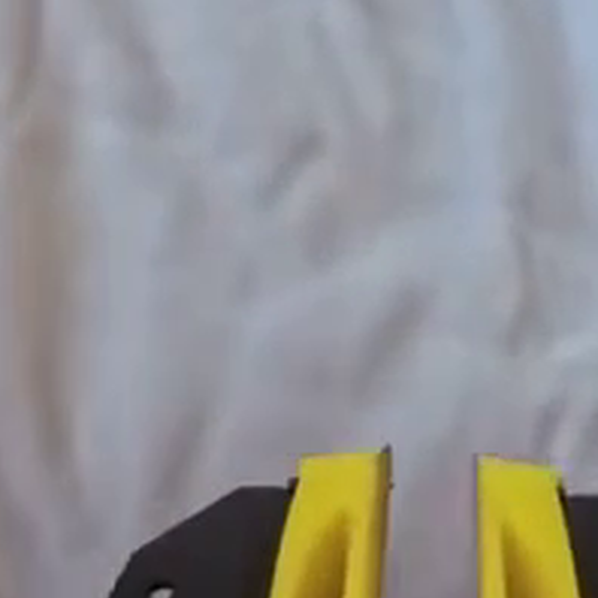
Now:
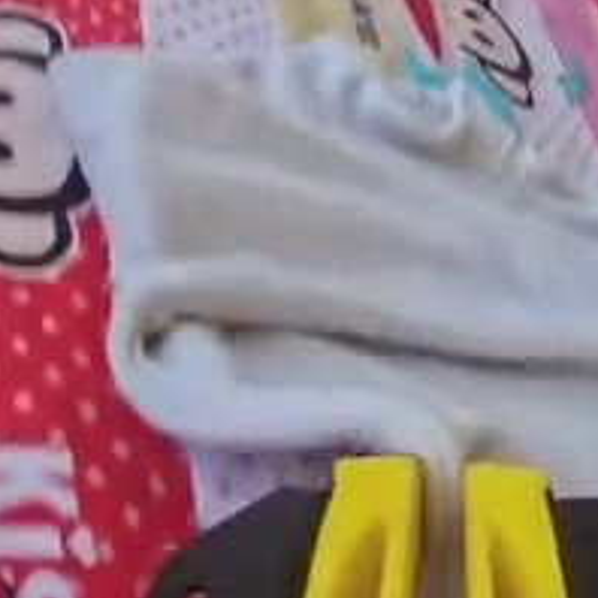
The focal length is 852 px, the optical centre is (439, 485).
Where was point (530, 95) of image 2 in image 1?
out of view
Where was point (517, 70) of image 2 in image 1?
out of view
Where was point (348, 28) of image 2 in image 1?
out of view
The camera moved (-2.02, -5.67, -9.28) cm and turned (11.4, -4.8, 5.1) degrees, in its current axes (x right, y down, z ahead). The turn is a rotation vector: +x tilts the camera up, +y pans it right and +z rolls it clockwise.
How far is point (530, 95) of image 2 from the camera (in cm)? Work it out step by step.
In image 1: out of view, so can't triangulate
Depth ≈ 71.4 cm
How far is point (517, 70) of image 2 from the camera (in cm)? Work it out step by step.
In image 1: out of view, so can't triangulate
Depth ≈ 72.4 cm
